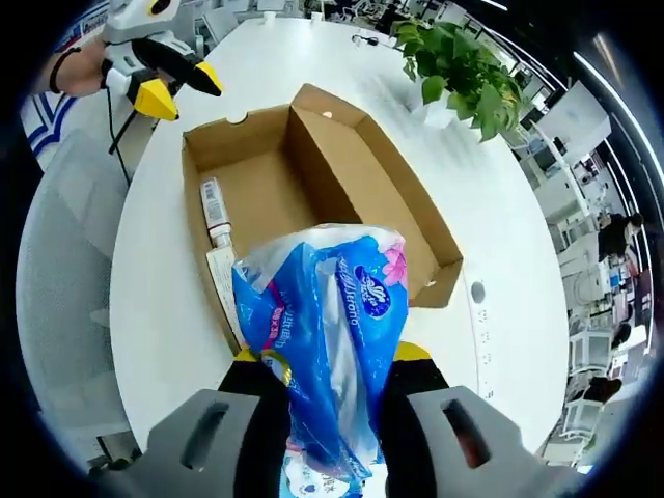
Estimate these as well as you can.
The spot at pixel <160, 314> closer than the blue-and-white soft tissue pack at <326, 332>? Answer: no
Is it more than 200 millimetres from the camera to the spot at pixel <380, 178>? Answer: yes
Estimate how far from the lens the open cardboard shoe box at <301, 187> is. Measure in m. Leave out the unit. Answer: 0.308
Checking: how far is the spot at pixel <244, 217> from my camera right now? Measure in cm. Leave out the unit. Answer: 27.3
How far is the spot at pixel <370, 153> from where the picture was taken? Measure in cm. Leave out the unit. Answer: 34.2
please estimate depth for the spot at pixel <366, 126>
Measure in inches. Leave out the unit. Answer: 13.6
